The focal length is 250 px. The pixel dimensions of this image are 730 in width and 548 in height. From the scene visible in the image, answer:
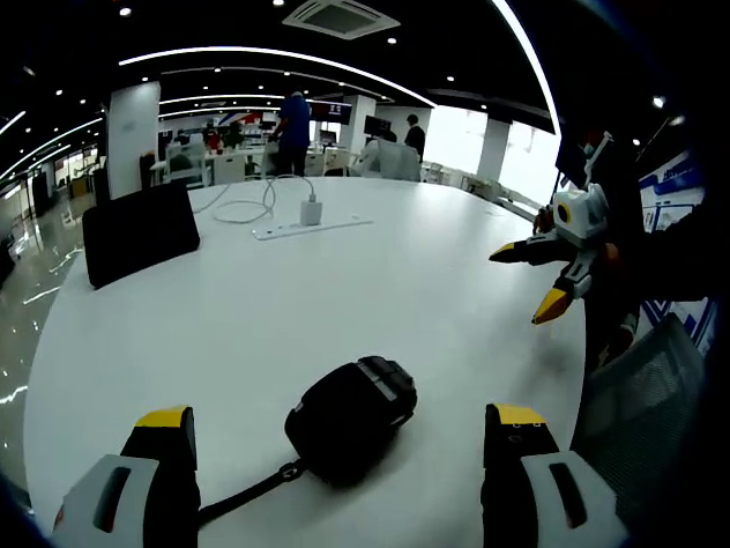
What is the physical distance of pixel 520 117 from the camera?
3.98 m

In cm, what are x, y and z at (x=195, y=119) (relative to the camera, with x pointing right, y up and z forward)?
(-420.1, 406.9, 423.6)

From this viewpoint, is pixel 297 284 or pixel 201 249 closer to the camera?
pixel 297 284

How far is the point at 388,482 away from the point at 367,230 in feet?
1.61

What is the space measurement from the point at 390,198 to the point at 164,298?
2.715ft

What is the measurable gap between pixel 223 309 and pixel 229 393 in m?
0.12

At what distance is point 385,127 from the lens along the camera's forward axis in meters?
4.16

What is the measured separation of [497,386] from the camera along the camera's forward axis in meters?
0.23

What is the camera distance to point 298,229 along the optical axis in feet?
1.60

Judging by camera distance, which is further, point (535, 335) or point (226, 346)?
point (535, 335)

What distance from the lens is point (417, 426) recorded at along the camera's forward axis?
18.1 cm

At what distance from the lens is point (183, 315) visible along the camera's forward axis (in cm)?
23.5

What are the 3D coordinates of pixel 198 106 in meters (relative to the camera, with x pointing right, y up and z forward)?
(-4.252, 4.529, 4.211)

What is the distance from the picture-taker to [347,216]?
2.030 feet

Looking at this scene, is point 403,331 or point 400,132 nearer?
point 403,331

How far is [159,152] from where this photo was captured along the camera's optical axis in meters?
3.40

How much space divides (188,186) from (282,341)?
279.1 centimetres

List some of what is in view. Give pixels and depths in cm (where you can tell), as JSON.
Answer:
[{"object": "dark strap", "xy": [240, 497]}, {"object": "tape measure", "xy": [351, 419], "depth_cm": 10.9}]
